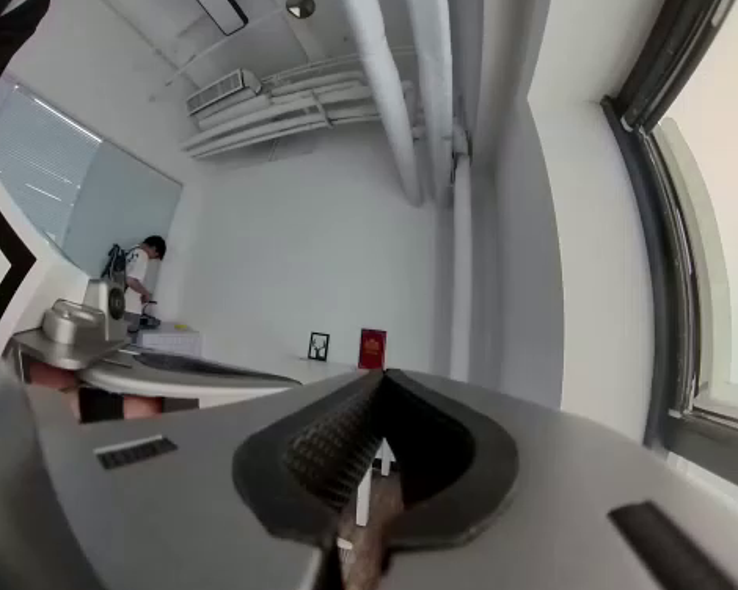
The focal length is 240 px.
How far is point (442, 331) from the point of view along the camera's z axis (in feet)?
5.064

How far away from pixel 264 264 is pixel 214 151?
1.590m

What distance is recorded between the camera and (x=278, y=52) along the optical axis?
146.6 cm

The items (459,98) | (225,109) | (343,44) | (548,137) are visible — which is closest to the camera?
(548,137)

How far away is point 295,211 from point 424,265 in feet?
4.143

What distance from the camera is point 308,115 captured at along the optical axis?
167.1 cm

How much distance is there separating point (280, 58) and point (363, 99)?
0.992 metres

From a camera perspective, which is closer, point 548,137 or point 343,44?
point 548,137

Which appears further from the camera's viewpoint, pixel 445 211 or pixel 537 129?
pixel 445 211

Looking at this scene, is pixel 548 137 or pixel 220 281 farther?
pixel 220 281

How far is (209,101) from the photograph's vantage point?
5.099 ft

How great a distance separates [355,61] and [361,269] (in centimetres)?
171.7

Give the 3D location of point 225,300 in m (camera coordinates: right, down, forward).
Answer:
(-1.406, 0.084, 2.174)

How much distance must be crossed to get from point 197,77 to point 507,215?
3.425m

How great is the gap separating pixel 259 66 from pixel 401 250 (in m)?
2.366

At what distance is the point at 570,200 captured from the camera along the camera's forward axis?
419mm

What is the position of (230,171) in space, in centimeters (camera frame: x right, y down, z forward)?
(-172.7, -143.8, 243.8)

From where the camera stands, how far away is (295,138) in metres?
2.166

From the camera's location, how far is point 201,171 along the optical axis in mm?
2474

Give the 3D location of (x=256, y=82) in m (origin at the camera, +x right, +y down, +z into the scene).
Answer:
(-1.061, -1.846, 1.517)

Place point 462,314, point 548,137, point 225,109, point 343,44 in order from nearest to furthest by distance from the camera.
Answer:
point 548,137 → point 462,314 → point 343,44 → point 225,109

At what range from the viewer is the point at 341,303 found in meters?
1.786

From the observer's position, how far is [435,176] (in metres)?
1.231
